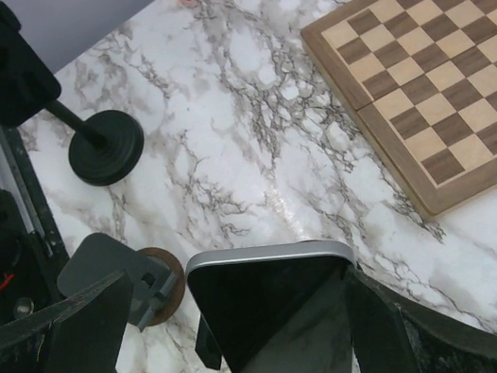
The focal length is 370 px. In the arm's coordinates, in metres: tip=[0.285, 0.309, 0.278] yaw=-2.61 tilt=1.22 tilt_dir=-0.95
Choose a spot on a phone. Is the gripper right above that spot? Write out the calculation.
Phone: pixel (271, 305)
Going straight down, the gripper lands at: (246, 285)
Offset right in the image ≈ 0.009 m
Offset up in the image ≈ -0.006 m
Image right, in the arm's axes = (cos(yaw), sin(yaw)) = (cos(-2.61), sin(-2.61)) = (-0.862, -0.507)
Image up, in the arm's axes = (-sin(yaw), cos(yaw)) = (0.507, -0.862)
Move = offset right × image right + offset up × image up = 0.009 × (-0.862, -0.507) + (-0.006) × (0.507, -0.862) = (-0.011, 0.001) m
Target = tip + move = (0.285, 0.309) + (-0.011, 0.001) = (0.274, 0.310) m
Length of the move = √((-0.011)² + 0.001²) = 0.011 m
Lined up (within 0.02 m)? 0.011 < 0.02, so yes
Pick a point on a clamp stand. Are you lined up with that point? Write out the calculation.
Clamp stand: pixel (108, 142)
Going straight down, the gripper lands at: (246, 285)
Offset right in the image ≈ -0.249 m
Offset up in the image ≈ 0.250 m
Image right, in the arm's axes = (cos(yaw), sin(yaw)) = (cos(-2.61), sin(-2.61)) = (-0.862, -0.507)
Image up, in the arm's axes = (-sin(yaw), cos(yaw)) = (0.507, -0.862)
Move = offset right × image right + offset up × image up = -0.249 × (-0.862, -0.507) + 0.250 × (0.507, -0.862) = (0.341, -0.089) m
Target = tip + move = (0.285, 0.309) + (0.341, -0.089) = (0.626, 0.220) m
Length of the move = √(0.341² + (-0.089)²) = 0.352 m
Lined up (within 0.02 m)? 0.352 ≥ 0.02, so no
